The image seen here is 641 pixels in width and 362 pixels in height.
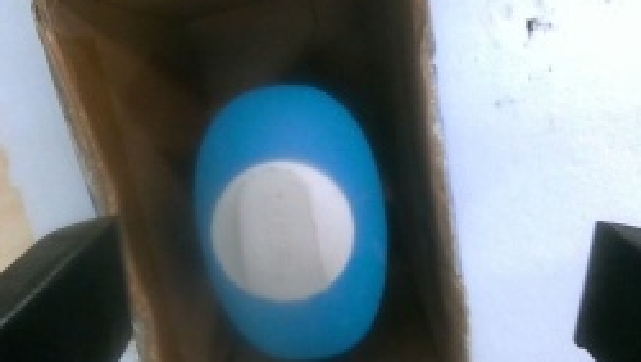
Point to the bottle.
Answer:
(293,229)

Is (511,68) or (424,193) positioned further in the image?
(511,68)

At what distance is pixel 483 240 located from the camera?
32.2 centimetres

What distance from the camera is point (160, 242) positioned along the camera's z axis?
0.607ft

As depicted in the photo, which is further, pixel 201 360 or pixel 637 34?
pixel 637 34

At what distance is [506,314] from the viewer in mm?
328

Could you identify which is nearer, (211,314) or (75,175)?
(211,314)

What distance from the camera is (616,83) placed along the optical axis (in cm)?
30.9

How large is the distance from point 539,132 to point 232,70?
0.562 ft

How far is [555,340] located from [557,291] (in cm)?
3.1

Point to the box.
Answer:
[421, 178]

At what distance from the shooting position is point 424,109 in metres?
0.150

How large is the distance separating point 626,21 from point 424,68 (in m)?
0.213

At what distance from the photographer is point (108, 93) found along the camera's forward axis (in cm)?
16.8

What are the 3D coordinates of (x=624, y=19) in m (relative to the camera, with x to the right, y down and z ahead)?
(0.158, -0.084, 0.304)

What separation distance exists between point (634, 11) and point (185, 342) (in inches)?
11.00

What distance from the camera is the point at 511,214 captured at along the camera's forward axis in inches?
12.60

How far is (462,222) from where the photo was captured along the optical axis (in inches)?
12.64

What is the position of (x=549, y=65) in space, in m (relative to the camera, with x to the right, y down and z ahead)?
(0.122, -0.061, 0.308)
